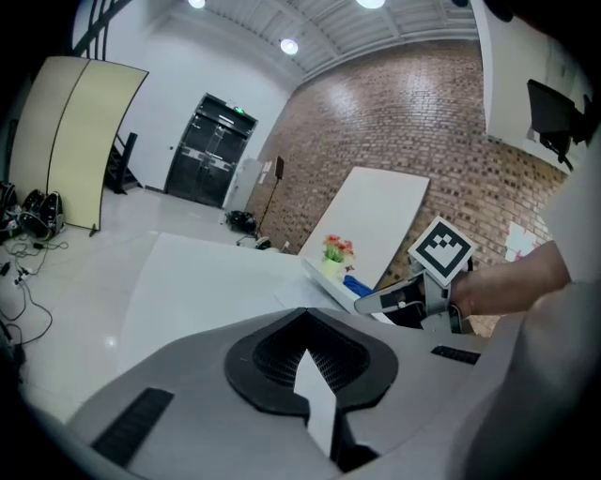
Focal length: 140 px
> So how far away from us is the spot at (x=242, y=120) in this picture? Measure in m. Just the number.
3.60
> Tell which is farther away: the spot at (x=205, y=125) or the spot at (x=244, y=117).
spot at (x=244, y=117)
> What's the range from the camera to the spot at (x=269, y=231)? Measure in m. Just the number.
2.82
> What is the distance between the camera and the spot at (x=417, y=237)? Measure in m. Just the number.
1.08
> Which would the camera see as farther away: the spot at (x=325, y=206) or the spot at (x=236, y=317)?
spot at (x=325, y=206)
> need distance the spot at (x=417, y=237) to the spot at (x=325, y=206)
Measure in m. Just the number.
1.19
